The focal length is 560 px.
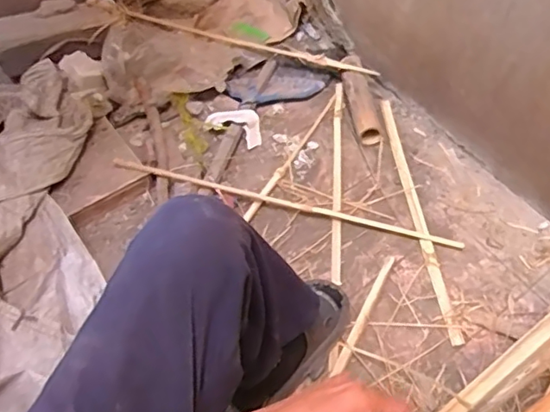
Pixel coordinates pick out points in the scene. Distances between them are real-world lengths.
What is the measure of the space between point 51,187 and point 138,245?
73.8cm

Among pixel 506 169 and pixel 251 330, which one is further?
pixel 506 169

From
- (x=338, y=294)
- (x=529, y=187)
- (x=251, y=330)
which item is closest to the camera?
(x=251, y=330)

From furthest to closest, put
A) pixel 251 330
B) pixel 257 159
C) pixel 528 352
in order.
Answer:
pixel 257 159
pixel 528 352
pixel 251 330

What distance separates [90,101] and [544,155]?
100.4 cm

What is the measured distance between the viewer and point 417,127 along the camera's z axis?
1.29 m

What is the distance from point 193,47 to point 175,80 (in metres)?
0.10

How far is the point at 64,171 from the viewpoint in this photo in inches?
46.96

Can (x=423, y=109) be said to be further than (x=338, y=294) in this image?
Yes

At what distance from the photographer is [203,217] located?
1.765 ft

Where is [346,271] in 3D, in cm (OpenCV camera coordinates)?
(14.3, 12.8, 109.0)

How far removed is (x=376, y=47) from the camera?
128.6 cm

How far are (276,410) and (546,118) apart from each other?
2.675 feet

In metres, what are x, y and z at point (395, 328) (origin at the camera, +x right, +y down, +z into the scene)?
(0.223, 0.225, 1.009)

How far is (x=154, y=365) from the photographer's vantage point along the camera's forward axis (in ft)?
1.72

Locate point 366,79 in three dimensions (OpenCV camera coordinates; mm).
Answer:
(224, -306, 1339)

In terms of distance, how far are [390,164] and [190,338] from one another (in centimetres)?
79.9

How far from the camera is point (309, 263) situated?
3.633ft

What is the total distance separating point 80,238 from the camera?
46.27 inches

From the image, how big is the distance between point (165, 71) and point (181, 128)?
153 mm

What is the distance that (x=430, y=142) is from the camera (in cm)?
126.2

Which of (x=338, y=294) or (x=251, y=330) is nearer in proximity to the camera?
(x=251, y=330)

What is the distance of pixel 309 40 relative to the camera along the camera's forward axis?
57.96 inches
